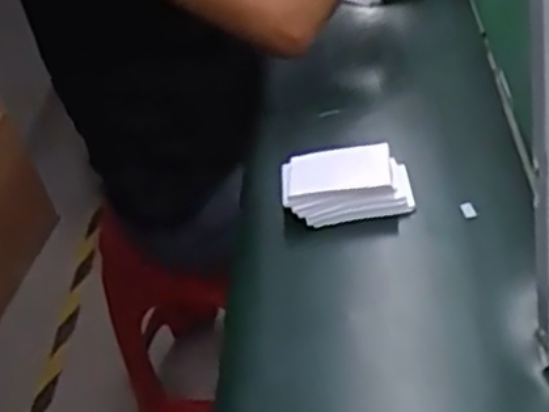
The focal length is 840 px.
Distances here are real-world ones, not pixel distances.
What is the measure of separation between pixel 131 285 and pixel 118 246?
0.081 m

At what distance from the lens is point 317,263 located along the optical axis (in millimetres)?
819

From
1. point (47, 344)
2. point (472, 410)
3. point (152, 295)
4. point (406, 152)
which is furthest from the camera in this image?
point (47, 344)

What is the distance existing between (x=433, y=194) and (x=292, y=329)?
8.20 inches

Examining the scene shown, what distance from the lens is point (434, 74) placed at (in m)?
1.040

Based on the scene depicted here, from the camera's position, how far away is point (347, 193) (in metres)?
0.829

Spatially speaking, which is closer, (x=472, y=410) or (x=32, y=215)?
(x=472, y=410)

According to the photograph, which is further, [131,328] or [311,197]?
[131,328]

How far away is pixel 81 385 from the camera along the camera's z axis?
168.6 cm

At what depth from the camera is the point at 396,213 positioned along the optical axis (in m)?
0.827

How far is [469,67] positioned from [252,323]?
443mm

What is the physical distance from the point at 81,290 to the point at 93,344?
0.152m

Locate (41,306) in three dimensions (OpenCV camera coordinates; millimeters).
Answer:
(-485, 209, 1812)

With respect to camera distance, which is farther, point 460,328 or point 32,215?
point 32,215

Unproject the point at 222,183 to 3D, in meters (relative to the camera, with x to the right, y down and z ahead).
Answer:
(-0.066, -0.030, 1.086)

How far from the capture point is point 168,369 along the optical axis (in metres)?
1.638

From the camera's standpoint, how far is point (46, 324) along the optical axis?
70.04 inches

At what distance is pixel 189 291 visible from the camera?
1.259m

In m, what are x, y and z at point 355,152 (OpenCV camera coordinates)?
(0.083, -0.054, 0.857)

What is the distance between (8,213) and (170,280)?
725 mm

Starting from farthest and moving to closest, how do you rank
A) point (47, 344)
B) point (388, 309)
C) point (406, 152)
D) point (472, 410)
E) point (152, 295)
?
point (47, 344)
point (152, 295)
point (406, 152)
point (388, 309)
point (472, 410)

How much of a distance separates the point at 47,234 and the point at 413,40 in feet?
3.651

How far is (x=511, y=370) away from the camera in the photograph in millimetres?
672
